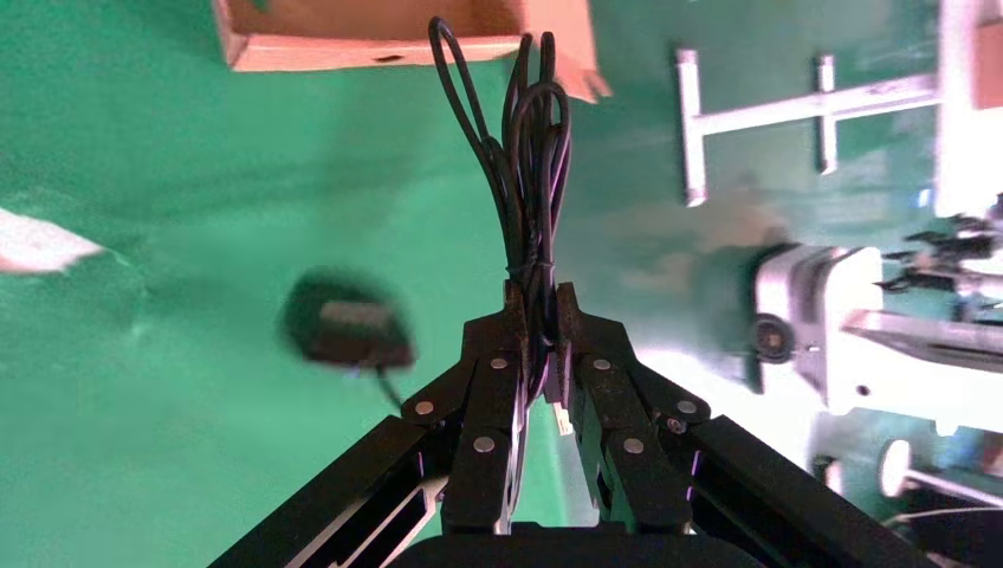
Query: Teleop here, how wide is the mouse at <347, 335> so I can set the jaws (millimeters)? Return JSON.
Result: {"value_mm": 59}
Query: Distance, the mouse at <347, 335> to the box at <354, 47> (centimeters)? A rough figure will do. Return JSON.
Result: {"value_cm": 18}
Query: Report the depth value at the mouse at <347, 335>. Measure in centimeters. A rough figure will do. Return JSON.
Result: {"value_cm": 35}
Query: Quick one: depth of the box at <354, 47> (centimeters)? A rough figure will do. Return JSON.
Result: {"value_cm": 28}
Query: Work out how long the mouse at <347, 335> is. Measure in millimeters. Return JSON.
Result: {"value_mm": 90}
